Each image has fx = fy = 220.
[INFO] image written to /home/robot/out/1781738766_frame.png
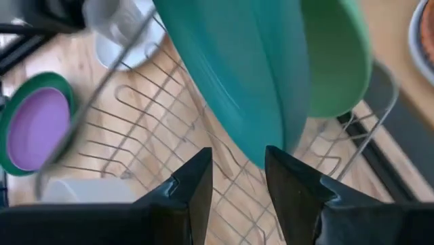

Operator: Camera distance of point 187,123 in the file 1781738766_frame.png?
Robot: About 0.434m.
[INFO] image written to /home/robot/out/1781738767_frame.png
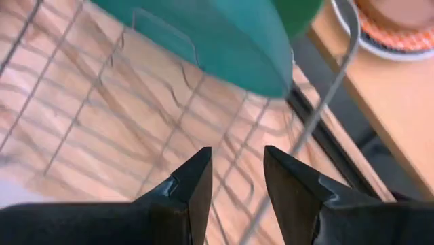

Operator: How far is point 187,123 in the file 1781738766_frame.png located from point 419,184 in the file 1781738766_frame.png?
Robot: About 0.366m.
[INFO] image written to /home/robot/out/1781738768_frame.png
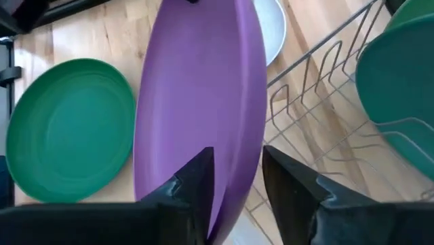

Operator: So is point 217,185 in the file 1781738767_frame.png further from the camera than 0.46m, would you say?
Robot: No.
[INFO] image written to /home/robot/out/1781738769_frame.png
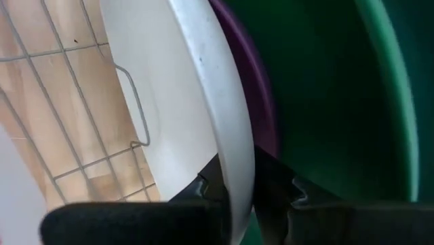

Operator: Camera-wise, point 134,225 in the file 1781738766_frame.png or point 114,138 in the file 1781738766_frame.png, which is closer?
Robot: Point 134,225 in the file 1781738766_frame.png.
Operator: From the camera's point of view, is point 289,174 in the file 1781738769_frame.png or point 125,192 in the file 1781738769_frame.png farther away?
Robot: Point 125,192 in the file 1781738769_frame.png.
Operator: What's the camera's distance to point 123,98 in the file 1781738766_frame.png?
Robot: About 0.503m.
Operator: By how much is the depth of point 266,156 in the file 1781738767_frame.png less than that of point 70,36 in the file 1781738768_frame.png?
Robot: 0.374m.
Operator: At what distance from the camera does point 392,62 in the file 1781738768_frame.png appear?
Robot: About 0.225m.
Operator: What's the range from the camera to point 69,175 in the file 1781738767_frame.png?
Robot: About 0.305m.
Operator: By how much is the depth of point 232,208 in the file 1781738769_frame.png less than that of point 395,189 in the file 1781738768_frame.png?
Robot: 0.239m.
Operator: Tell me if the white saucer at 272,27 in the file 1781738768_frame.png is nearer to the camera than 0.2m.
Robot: No.
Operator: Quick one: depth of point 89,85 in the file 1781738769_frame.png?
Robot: About 0.236m.
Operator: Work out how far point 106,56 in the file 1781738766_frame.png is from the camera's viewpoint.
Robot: About 0.536m.
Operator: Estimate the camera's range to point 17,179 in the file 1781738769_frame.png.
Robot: About 0.226m.
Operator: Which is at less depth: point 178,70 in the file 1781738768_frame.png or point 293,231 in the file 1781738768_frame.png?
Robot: Point 293,231 in the file 1781738768_frame.png.
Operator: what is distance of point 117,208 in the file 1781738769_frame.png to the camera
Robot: About 0.035m.
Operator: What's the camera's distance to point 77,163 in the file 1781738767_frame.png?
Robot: About 0.306m.
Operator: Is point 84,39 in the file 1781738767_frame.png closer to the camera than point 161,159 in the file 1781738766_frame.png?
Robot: Yes.
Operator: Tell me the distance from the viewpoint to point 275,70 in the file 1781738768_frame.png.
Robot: About 0.377m.
